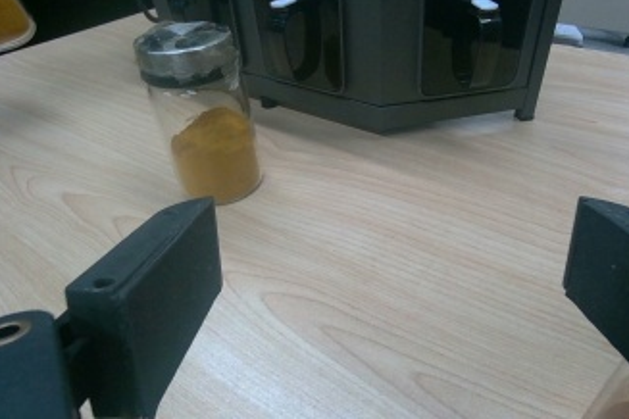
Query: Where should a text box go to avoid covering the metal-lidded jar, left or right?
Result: right
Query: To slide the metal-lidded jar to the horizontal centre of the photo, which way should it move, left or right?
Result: right
